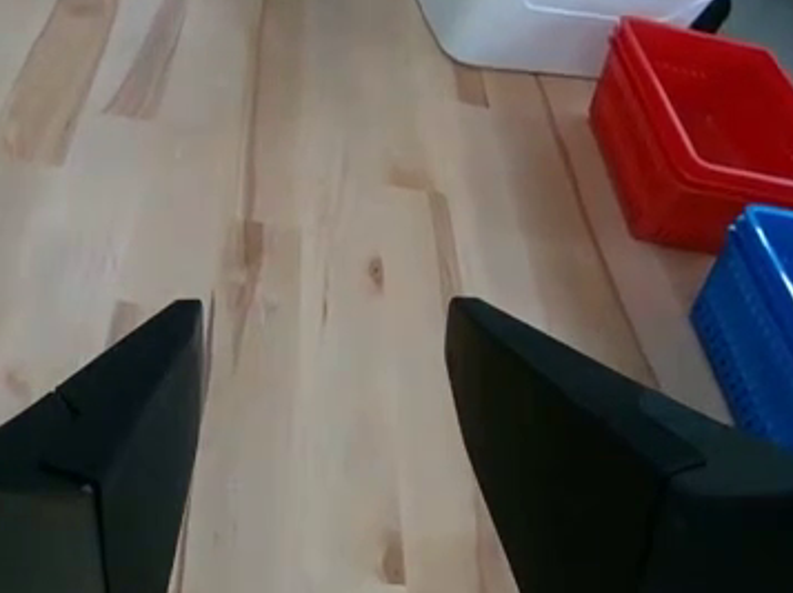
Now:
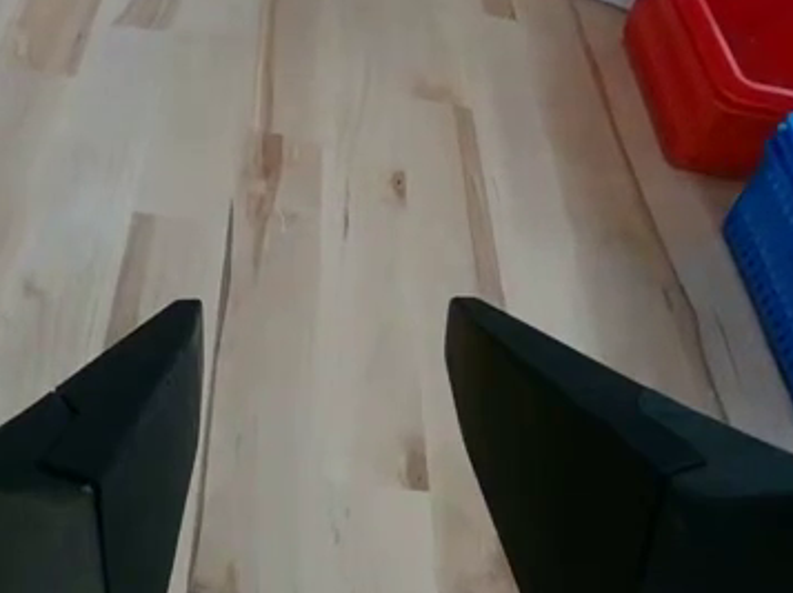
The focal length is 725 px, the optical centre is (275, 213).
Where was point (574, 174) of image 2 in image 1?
[545, 260]
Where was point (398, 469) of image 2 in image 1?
[375, 564]
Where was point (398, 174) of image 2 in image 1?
[375, 262]
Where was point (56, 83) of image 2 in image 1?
[44, 172]
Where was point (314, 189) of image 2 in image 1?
[293, 277]
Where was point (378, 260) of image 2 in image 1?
[355, 349]
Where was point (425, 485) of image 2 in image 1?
[402, 579]
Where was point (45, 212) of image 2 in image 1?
[29, 301]
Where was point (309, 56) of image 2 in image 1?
[290, 145]
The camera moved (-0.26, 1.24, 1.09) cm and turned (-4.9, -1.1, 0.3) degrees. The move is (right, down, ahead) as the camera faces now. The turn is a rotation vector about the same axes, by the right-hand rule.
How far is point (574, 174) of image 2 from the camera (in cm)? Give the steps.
In image 1: (545, 260)
Lens distortion: small
Without the rotation = (545, 260) rotated by (4.9, 1.1, -0.3) degrees = (561, 197)
Parallax in y = 197 - 174 = 23 px
Pixels from centre = 197 - 213 = -16 px
Depth = (focal length * move down - pixels from centre * move ahead) / parallax = (725 * 1.24 - (-16) * 1.09) / 23 = (899 - (-17.44)) / 23 = 916.44 / 23 = 39.8 cm
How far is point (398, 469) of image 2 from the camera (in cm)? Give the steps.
In image 1: (375, 564)
Lens distortion: small
Without the rotation = (375, 564) rotated by (4.9, 1.1, -0.3) degrees = (387, 491)
Parallax in y = 491 - 469 = 22 px
Pixels from centre = 491 - 213 = 278 px
Depth = (focal length * move down - pixels from centre * move ahead) / parallax = (725 * 1.24 - 278 * 1.09) / 22 = (899 - 303.02) / 22 = 595.98 / 22 = 27.1 cm
